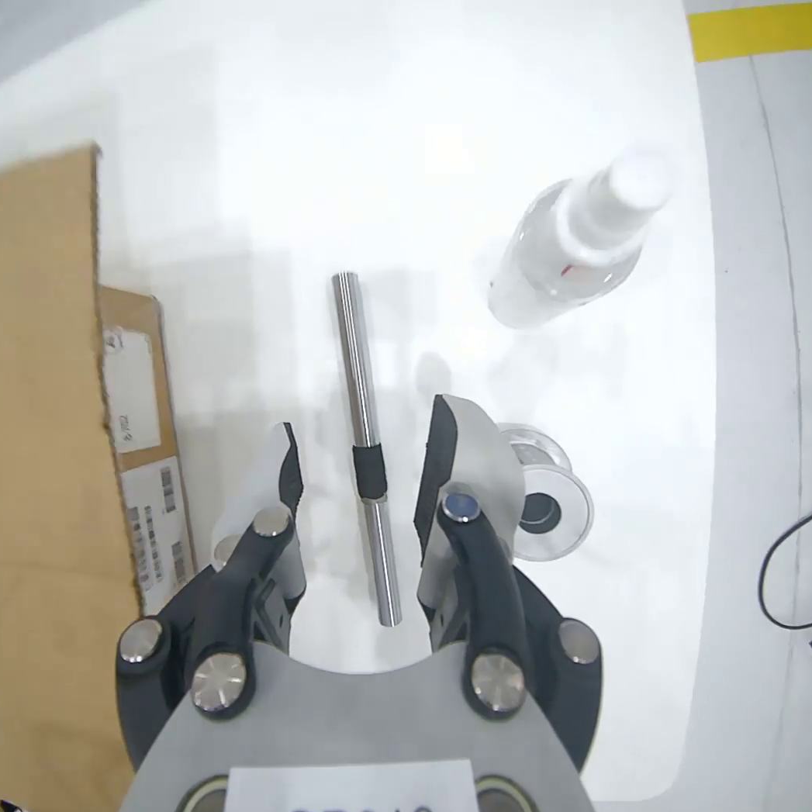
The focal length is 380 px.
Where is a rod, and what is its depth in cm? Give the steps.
Position in the image: (353, 349)
Opposite edges: (345, 271), (389, 626)
Size in the image = √((389 − 345)² + (626 − 271)²) = 358 px
Actual size ≈ 22.3 cm
Depth = focal length × actual size / size in the image = 380 × 22.3 / 358 = 23.7 cm
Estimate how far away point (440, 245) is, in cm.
21.7
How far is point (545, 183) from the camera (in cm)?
20.1
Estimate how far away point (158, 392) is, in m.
0.25
